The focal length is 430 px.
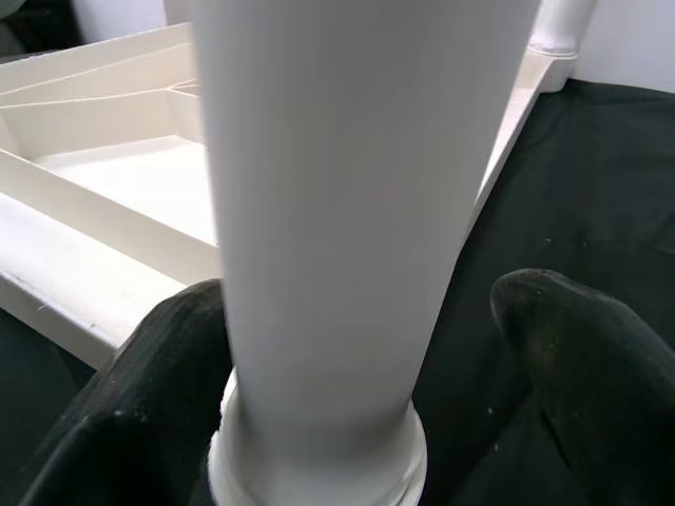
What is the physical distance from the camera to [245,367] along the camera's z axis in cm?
7.2

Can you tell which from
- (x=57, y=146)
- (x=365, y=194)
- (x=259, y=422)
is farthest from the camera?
(x=57, y=146)

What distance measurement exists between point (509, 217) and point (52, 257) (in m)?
0.222

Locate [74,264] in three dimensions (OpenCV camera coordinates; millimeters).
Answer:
(-90, 5, 146)

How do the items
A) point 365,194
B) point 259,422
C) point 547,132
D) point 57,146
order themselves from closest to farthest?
1. point 365,194
2. point 259,422
3. point 57,146
4. point 547,132

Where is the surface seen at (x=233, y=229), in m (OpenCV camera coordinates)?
(-0.014, -0.003, 0.058)

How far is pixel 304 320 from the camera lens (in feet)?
0.197

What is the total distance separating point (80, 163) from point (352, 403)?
226 mm

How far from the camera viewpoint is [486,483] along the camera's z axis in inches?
4.42

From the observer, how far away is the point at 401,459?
87mm

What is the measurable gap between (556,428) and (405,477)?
0.033 m

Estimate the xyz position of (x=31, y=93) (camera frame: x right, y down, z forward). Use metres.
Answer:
(-0.183, -0.093, 0.255)

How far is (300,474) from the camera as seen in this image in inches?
3.05

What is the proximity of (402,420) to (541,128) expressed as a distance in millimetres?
350

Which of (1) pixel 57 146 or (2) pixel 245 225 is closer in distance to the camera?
(2) pixel 245 225

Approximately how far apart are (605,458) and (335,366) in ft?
0.138

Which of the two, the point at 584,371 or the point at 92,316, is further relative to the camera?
the point at 92,316

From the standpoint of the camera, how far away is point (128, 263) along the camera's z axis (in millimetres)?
148

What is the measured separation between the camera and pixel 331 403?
0.069 metres

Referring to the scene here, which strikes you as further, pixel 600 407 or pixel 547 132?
pixel 547 132

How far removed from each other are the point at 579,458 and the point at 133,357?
2.79 inches

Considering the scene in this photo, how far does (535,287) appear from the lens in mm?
88

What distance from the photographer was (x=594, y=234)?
23.7 centimetres
